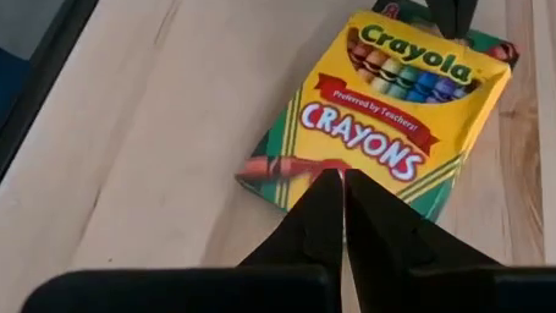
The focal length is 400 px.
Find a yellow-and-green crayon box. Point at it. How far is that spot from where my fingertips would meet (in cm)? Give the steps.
Where the fingertips would meet: at (348, 183), depth ≈ 10.9 cm
Yellow-and-green crayon box: at (389, 108), depth ≈ 15.3 cm
Forward = object depth - fingertip depth = 15.3 - 10.9 = 4.4 cm
Right of the fingertips ≈ 2.0 cm
Down from the fingertips ≈ -2.1 cm
Straight-line distance = √(forward² + right² + down²) = √(4.4² + 2.0² + (-2.1)²) = 5.3 cm
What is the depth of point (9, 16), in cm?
140.5
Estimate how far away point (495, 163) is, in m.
0.155
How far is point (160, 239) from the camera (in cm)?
15.7
